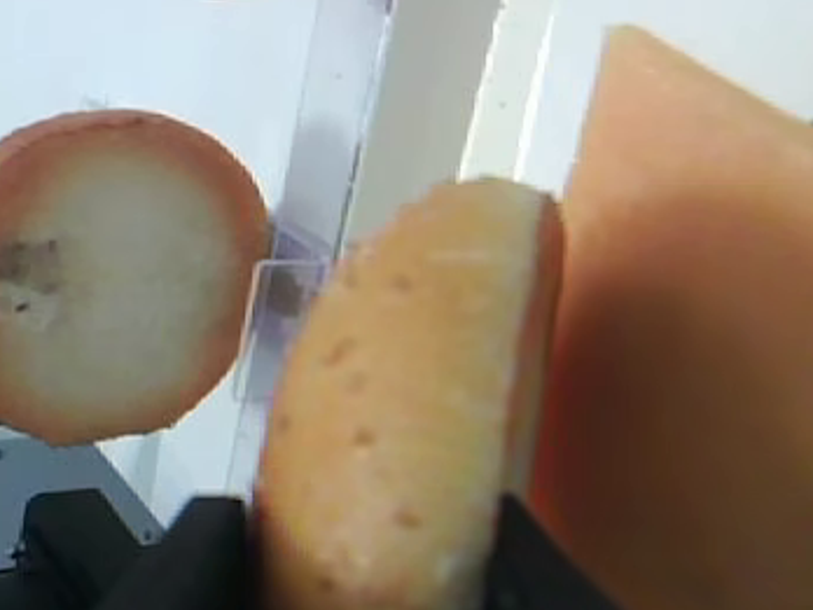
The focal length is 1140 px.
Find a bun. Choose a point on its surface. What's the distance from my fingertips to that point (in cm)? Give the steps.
Where the fingertips would meet: pixel (350, 569), depth ≈ 12.2 cm
Bun: pixel (96, 248), depth ≈ 29.3 cm
Ahead = object depth - fingertip depth = 29.3 - 12.2 = 17.1 cm
Right of the fingertips ≈ -6.6 cm
Down from the fingertips ≈ -4.7 cm
Straight-line distance = sqrt(ahead^2 + right^2 + down^2) = sqrt(17.1^2 + (-6.6)^2 + (-4.7)^2) = 18.9 cm
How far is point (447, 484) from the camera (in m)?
0.100
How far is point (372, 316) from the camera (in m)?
0.113
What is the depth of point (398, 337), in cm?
10.9
